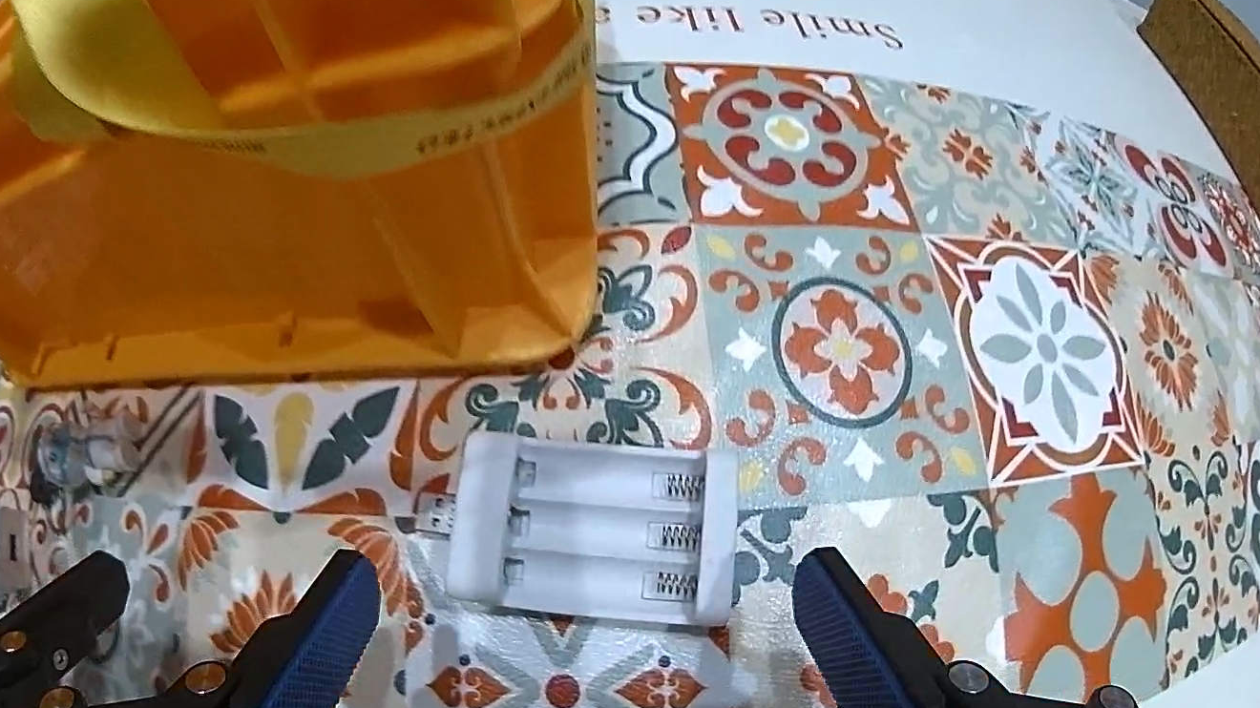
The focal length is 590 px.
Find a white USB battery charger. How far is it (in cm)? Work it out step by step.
Position in the image: (557, 527)
Opposite edges: (570, 614), (583, 443)
Apparent size = √((583 - 570)² + (614 - 443)²) = 171 px
True size ≈ 4.8 cm
Distance from the camera = focal length · true size / apparent size = 590 · 4.8 / 171 = 16.6 cm
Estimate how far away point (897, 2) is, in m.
0.27
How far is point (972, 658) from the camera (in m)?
0.14
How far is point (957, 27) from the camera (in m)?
0.26
